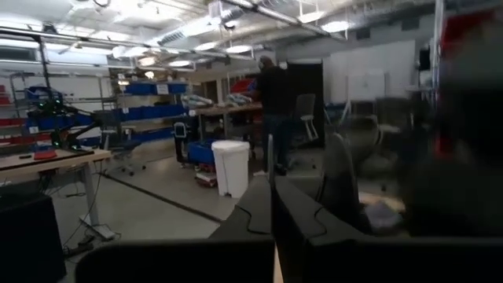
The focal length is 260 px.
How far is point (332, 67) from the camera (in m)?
4.705
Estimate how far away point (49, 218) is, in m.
1.528
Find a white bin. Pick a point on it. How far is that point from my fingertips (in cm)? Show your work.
Where the fingertips would meet: at (276, 188), depth ~ 11.0 cm
White bin: at (229, 149), depth ~ 268.4 cm
Ahead = object depth - fingertip depth = 268.4 - 11.0 = 257.4 cm
Right of the fingertips ~ -25.4 cm
Down from the fingertips ~ 4.4 cm
Straight-line distance = sqrt(ahead**2 + right**2 + down**2) = sqrt(257.4**2 + (-25.4)**2 + 4.4**2) = 258.7 cm
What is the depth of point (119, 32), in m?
5.204
